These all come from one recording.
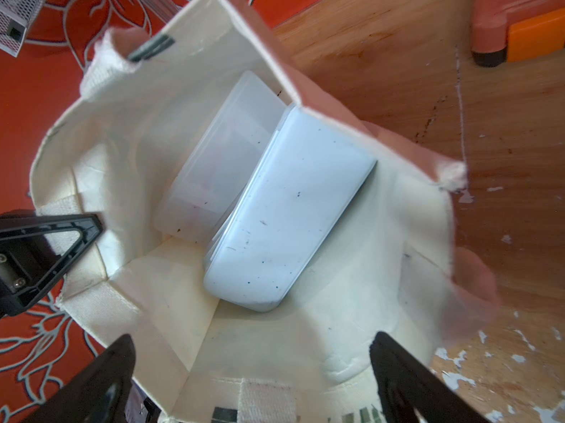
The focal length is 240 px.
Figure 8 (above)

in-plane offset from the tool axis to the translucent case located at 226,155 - Left by 1.3 in, then up by 0.8 in
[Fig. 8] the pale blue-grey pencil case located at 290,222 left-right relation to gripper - Right
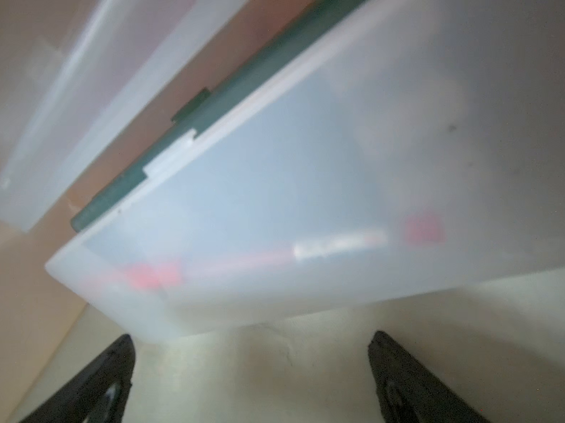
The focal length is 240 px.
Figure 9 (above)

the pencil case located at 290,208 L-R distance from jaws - Right by 0.4 in
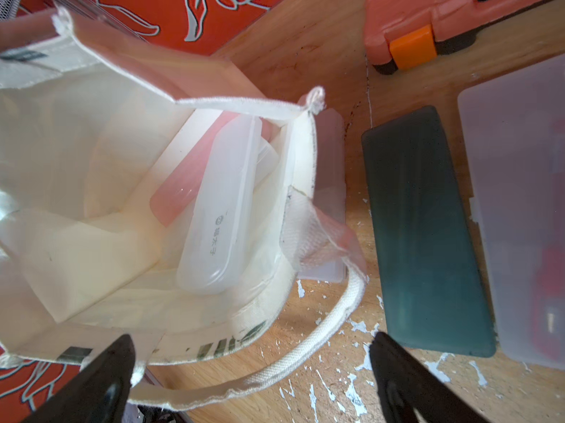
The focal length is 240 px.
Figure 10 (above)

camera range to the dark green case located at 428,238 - 8.0 in
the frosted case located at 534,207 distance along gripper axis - 3.6 in
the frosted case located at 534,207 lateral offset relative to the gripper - Right by 7.8 in
